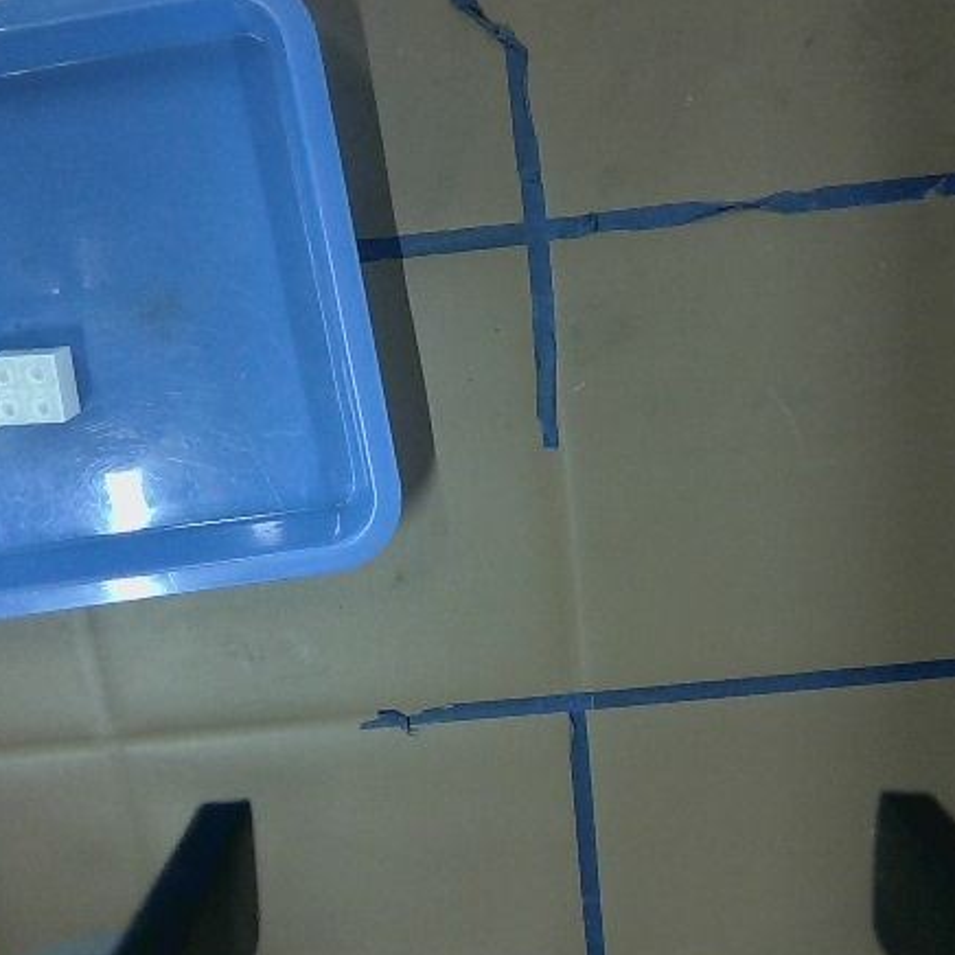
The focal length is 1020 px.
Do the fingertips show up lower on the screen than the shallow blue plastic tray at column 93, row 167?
Yes.
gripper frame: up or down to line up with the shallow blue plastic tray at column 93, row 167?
Move up.
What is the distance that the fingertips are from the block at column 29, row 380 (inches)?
Approximately 15.1 inches.
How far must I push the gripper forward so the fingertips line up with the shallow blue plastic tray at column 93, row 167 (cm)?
It's 31.2 centimetres.
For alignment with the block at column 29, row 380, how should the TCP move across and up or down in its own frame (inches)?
Move the gripper 8.6 inches left and 2.2 inches up.
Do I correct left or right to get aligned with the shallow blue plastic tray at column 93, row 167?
Pretty sure it's left.
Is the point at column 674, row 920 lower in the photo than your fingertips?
Yes.
